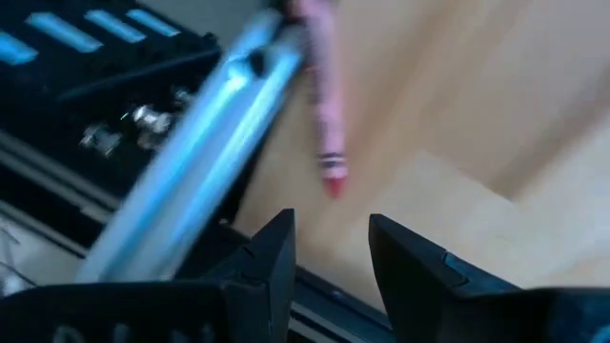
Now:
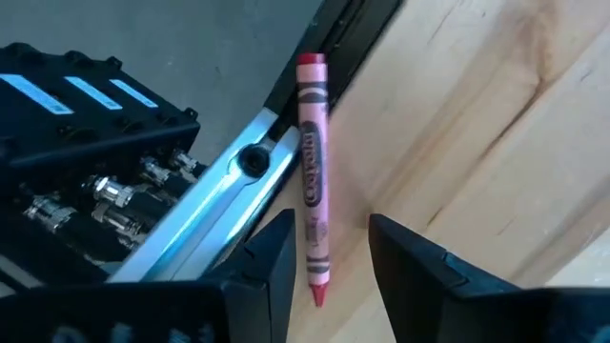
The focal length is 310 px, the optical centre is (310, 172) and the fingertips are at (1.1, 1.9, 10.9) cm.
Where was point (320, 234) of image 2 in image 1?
[331, 131]
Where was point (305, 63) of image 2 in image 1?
out of view
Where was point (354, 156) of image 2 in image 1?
[357, 50]
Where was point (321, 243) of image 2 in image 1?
[333, 139]
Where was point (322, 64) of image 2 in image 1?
out of view
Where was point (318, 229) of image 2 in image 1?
[328, 125]
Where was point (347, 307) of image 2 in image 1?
[364, 199]
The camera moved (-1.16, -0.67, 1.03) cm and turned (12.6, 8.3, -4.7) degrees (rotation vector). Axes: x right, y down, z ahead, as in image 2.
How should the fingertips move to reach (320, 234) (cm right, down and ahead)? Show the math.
In image 1: (331, 131)
Lens distortion: small
With the camera's turn undone = (331, 131) rotated by (-12.6, -8.3, 4.7) degrees = (286, 200)
Shift in x = 286 − 320 = -34 px
Pixels from centre = 286 − 310 = -24 px
Depth = (focal length × move right − pixels from centre × move ahead) / shift = (310 × (-1.16) − (-24) × 1.03) / (-34) = (-359.6 − (-24.72)) / (-34) = -334.88 / (-34) = 9.8 cm
Right of the camera = (x − centre x) × depth / focal length = (320 − 310) × 9.8 / 310 = 0.3 cm
Down from the camera = (y − centre y) × depth / focal length = (234 − 172) × 9.8 / 310 = 2.0 cm
From the fingertips = (right, down, depth) − fingertips = (0.3, 2.0, 9.8) − (1.1, 1.9, 10.9) = (-0.8, 0.1, -1.1) cm
Between the fingers? yes
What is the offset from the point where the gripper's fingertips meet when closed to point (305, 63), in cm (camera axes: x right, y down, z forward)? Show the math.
In image 1: out of view, so can't triangulate
Depth by eye ≈ 8.9 cm
Right of the camera = (x − centre x) × depth / focal length = (305 − 310) × 8.9 / 310 = -0.1 cm
Down from the camera = (y − centre y) × depth / focal length = (63 − 172) × 8.9 / 310 = -3.1 cm
From the fingertips = (right, down, depth) − fingertips = (-0.1, -3.1, 8.9) − (1.1, 1.9, 10.9) = (-1.2, -5.0, -2.0) cm
Between the fingers? no
